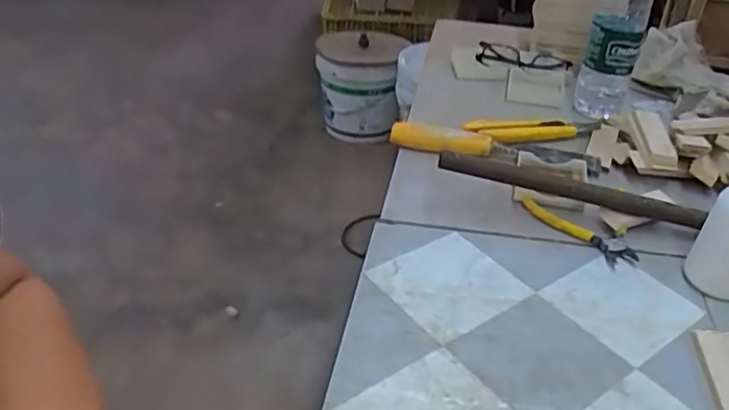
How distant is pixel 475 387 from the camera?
17.04 inches

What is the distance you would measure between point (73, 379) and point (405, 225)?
0.303m

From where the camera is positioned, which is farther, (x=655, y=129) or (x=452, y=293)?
(x=655, y=129)

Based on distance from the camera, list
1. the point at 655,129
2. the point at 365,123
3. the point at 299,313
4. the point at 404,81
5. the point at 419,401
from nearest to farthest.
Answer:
the point at 419,401 < the point at 655,129 < the point at 299,313 < the point at 404,81 < the point at 365,123

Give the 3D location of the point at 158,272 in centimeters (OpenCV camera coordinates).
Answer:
(-50.9, 17.1, 167.0)

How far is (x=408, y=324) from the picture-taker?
48.4 cm

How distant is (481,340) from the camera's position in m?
0.470

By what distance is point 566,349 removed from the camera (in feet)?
1.511

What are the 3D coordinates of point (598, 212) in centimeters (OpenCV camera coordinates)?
(22.3, 0.7, 58.0)

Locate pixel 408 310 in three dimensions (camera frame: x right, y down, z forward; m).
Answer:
(0.036, 0.084, 0.497)

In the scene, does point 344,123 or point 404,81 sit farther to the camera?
point 344,123

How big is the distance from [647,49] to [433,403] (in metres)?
0.628

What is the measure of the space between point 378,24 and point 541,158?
1.753m

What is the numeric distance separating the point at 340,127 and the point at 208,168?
431 mm

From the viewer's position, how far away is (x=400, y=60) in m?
1.817

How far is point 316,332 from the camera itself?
1444 millimetres

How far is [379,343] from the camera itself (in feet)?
1.528

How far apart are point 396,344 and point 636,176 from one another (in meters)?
0.350

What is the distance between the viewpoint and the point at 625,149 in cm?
66.4

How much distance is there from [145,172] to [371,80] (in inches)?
29.94

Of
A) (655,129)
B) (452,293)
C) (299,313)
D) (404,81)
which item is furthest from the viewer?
(404,81)

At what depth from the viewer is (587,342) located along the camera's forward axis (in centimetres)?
46.7

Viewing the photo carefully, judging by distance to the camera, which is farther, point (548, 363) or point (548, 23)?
point (548, 23)
